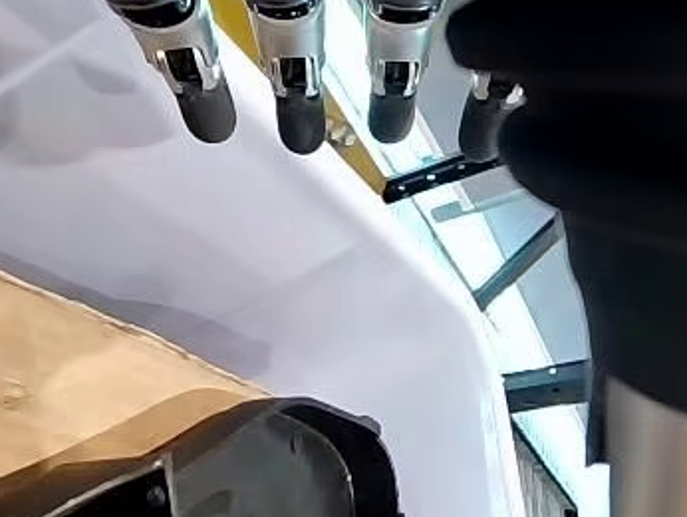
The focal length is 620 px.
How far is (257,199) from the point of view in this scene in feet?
0.875

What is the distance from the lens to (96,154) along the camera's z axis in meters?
0.231

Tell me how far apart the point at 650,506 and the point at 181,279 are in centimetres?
25.3

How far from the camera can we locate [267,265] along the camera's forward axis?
0.301m

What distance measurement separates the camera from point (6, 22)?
0.614 feet

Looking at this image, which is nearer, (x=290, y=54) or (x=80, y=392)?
(x=290, y=54)

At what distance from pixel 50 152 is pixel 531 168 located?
0.673ft

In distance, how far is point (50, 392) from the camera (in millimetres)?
214

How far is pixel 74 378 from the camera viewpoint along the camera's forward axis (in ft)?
0.731

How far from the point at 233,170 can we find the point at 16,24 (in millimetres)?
89

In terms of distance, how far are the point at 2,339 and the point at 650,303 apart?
0.675 ft

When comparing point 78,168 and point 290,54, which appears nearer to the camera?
point 290,54

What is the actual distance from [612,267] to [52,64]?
19.3cm

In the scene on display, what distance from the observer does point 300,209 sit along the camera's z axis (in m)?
0.276

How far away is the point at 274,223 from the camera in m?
0.280

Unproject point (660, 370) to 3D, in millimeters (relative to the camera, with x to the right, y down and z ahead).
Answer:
(33, 12, 65)

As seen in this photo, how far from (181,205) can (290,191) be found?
0.151ft

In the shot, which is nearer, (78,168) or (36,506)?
(36,506)

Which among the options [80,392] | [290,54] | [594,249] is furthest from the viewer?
[80,392]

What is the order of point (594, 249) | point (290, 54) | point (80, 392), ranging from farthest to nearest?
point (80, 392) → point (290, 54) → point (594, 249)

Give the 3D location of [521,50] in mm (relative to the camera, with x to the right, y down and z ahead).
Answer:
(17, -20, 60)

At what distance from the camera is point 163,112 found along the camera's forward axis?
22.4 centimetres

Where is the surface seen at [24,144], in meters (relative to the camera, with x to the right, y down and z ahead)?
(-0.113, -0.040, 0.221)
